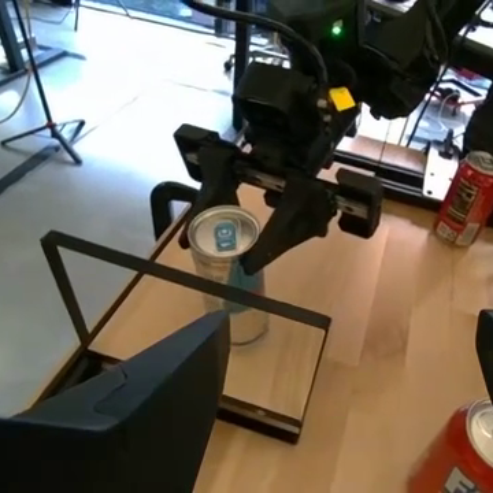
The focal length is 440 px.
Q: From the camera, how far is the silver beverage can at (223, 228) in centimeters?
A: About 32.5 cm.
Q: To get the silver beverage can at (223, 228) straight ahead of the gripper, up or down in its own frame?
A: Down.
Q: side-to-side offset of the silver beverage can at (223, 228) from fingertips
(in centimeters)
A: Left by 7.3 cm.
